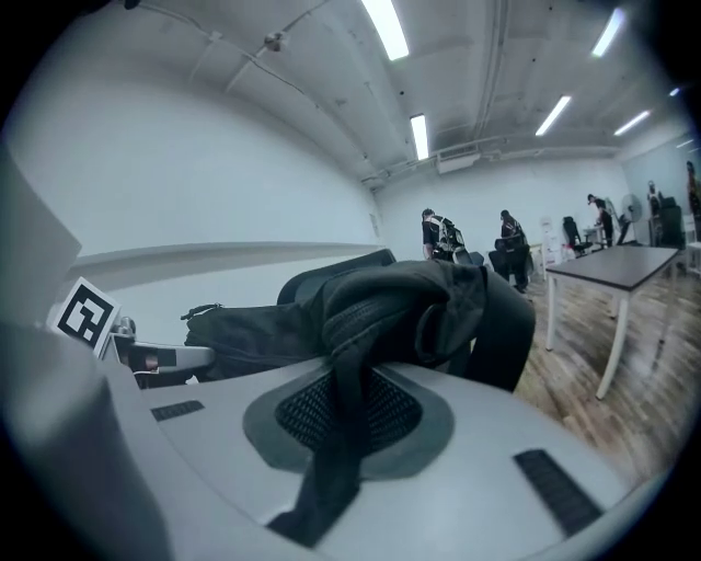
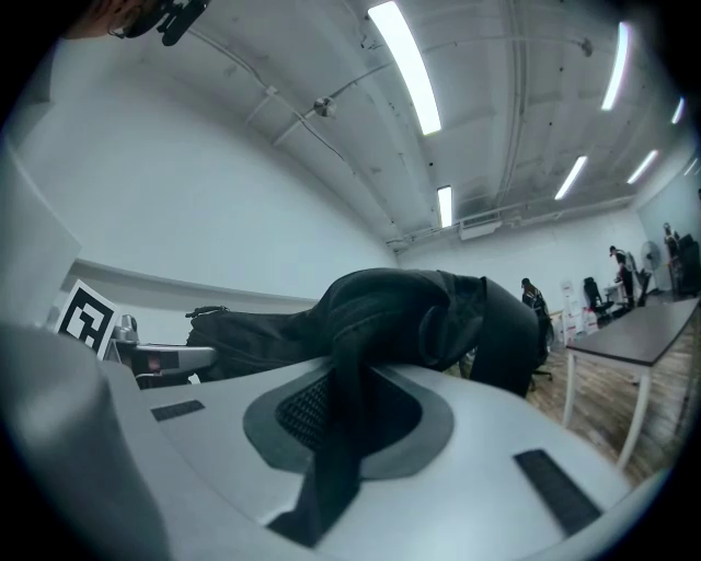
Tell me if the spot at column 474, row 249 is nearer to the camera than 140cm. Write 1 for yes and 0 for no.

0

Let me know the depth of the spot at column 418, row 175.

219cm

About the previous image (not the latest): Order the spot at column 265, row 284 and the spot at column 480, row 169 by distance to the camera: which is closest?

The spot at column 265, row 284

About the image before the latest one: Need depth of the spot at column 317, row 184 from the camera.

193cm

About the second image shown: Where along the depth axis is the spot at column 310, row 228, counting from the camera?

168cm

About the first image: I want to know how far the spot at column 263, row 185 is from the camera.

122cm

